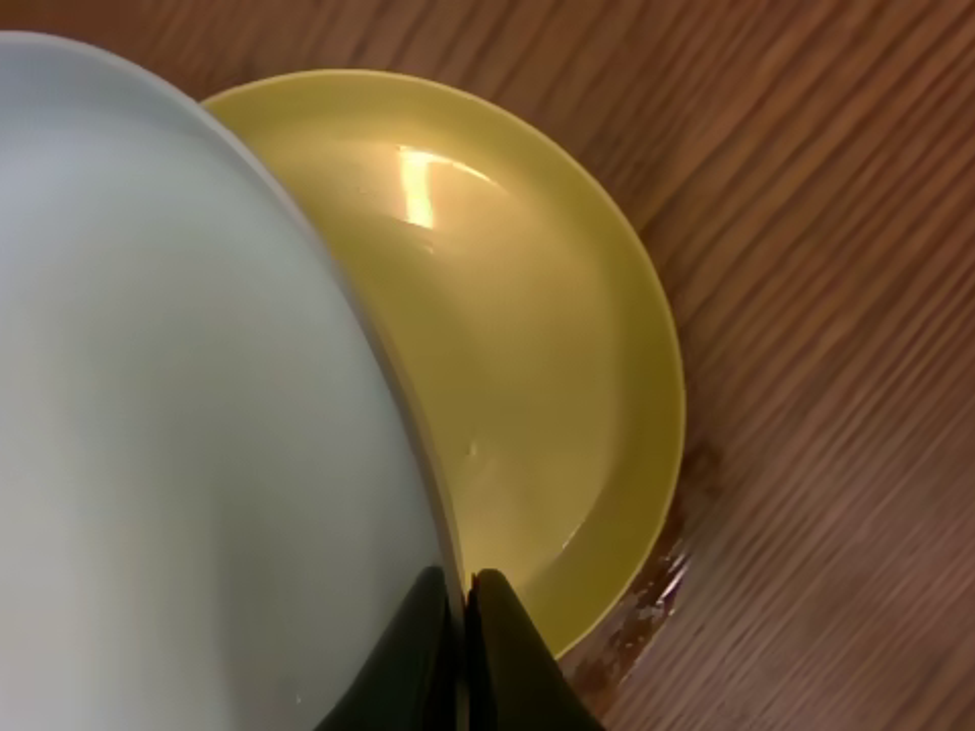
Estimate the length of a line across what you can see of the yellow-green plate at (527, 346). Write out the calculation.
Physical size ≈ 16.3 cm
Opposite edges: (366, 72), (640, 568)
Size in the image = √((640 − 366)² + (568 − 72)²) = 567 px
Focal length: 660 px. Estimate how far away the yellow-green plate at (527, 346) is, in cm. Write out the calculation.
Depth = focal length × physical size / size in the image = 660 × 16.3 / 567 = 19.0 cm
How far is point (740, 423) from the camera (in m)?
0.196
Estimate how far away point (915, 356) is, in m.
0.191
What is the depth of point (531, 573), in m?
0.205
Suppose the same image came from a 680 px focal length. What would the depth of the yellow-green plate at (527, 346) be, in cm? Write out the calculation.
Depth = focal length × physical size / size in the image = 680 × 16.3 / 567 = 19.5 cm
